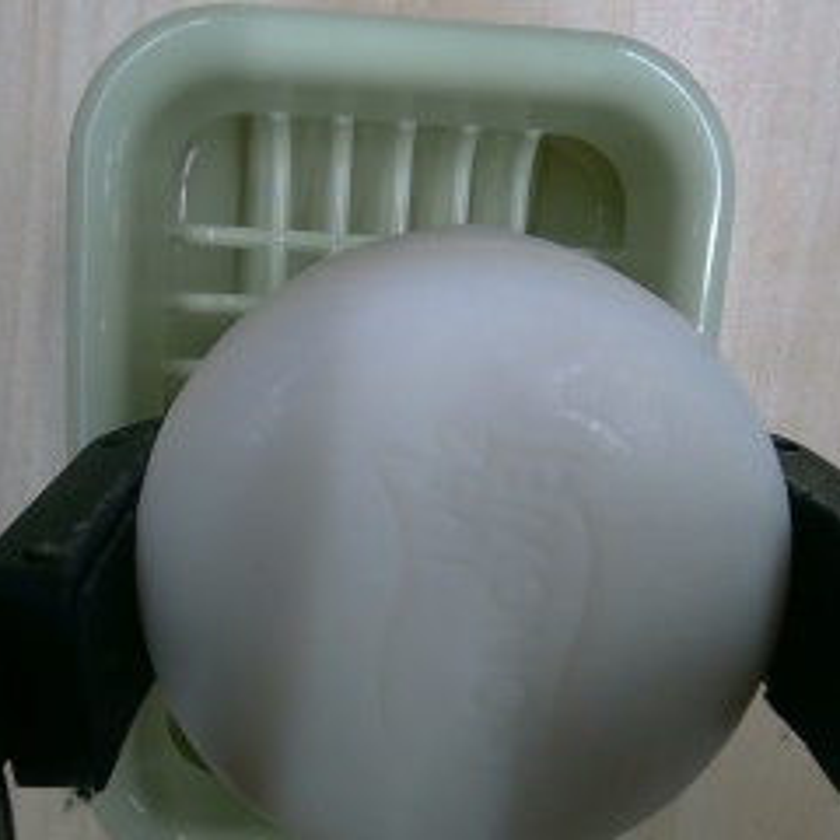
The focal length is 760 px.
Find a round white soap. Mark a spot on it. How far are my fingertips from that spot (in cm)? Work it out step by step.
Where the fingertips would meet: pixel (436, 470), depth: about 11.4 cm
Round white soap: pixel (467, 505), depth: about 6.6 cm
Forward = object depth - fingertip depth = 6.6 - 11.4 = -4.8 cm
Right of the fingertips: about -0.1 cm
Down from the fingertips: about 0.0 cm
Straight-line distance = sqrt(forward^2 + right^2 + down^2) = sqrt((-4.8)^2 + (-0.1)^2 + 0.0^2) = 4.8 cm
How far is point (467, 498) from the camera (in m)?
0.066
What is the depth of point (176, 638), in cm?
7.4
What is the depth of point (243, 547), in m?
0.069
